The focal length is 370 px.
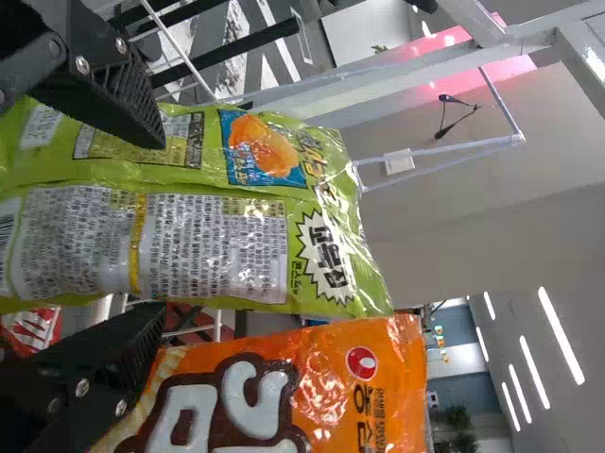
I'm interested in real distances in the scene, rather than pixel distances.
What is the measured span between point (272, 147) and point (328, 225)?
63 mm

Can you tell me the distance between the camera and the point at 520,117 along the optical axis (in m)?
1.47

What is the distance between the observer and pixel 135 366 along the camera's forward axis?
126 mm

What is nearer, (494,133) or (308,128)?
(308,128)

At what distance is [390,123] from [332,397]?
1.74 meters

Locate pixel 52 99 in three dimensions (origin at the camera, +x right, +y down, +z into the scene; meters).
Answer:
(-0.084, -0.042, 0.122)

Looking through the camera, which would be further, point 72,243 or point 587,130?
point 587,130

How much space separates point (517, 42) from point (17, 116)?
31.9 centimetres

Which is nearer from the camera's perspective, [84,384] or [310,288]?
[84,384]

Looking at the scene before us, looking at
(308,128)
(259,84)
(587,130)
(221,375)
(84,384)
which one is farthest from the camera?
(259,84)

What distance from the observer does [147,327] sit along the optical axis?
0.14 m

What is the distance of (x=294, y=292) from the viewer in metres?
0.19

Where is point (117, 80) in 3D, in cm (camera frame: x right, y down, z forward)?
(-6.5, -5.0, 12.7)

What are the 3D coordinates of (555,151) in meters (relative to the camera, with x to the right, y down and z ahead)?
(0.908, -0.267, 1.349)

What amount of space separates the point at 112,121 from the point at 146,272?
0.228 ft

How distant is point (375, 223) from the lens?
148.1 centimetres

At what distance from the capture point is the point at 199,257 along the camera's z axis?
180 mm

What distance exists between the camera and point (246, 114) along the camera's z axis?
24.6 cm

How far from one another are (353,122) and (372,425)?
1832 millimetres

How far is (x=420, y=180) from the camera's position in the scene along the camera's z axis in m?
1.48

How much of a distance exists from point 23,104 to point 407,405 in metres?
0.26

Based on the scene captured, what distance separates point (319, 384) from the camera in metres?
0.14

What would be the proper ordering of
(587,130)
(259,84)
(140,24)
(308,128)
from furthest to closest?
(259,84)
(140,24)
(587,130)
(308,128)
